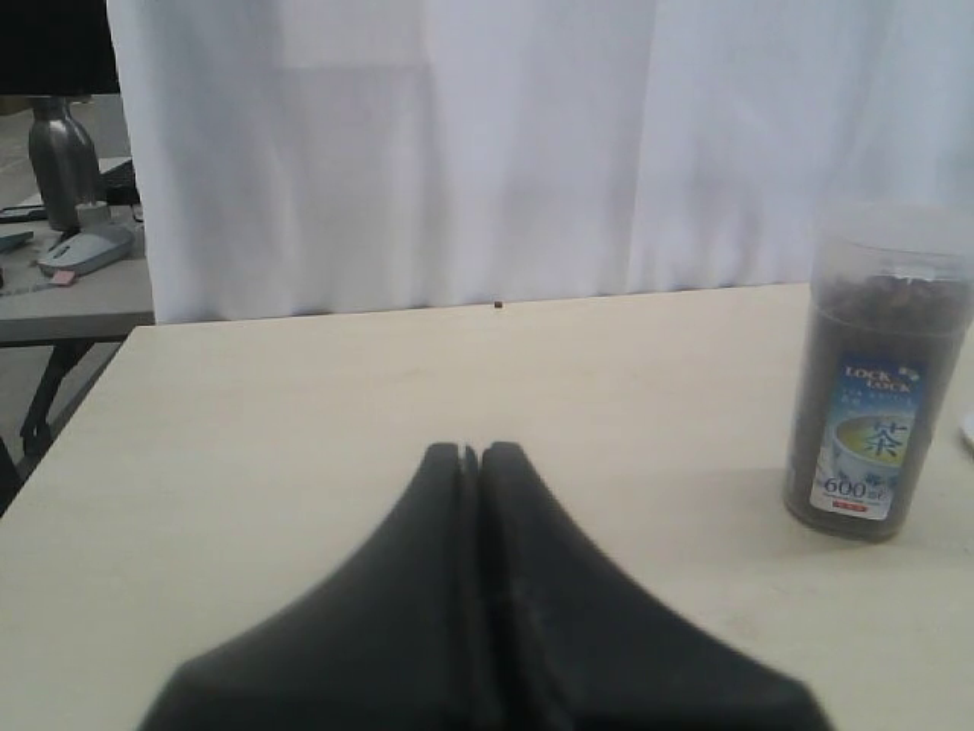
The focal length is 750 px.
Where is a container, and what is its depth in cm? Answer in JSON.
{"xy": [891, 311], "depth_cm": 34.4}
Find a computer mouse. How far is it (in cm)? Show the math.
Pixel: (99, 244)
Opposite edges: (43, 271), (130, 231)
Apparent size = √((130 − 43)² + (271 − 231)²) = 96 px
Physical size ≈ 11.5 cm
Depth = focal length × physical size / apparent size = 750 × 11.5 / 96 = 89.8 cm
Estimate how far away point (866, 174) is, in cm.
68.9
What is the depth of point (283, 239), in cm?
64.7
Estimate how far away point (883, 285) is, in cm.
34.1
